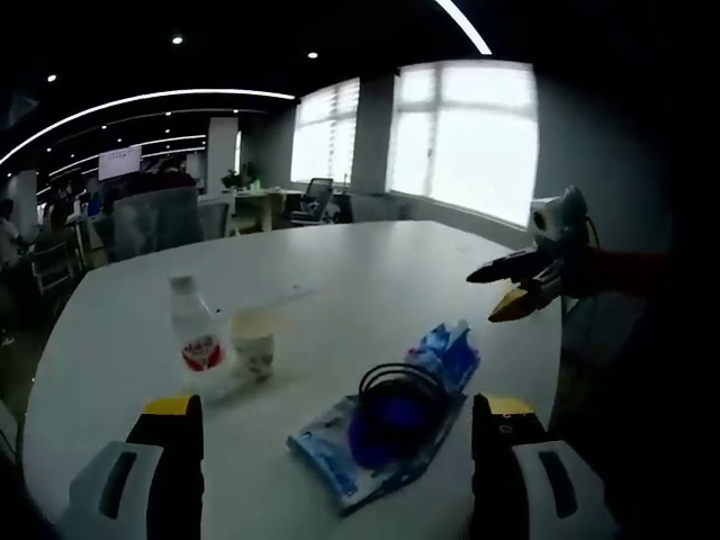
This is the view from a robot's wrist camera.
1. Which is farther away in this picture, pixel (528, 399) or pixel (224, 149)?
pixel (224, 149)
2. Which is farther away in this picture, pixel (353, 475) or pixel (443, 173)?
pixel (443, 173)
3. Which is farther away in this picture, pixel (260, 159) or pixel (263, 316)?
pixel (260, 159)
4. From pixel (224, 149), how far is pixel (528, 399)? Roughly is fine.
approx 5924 mm
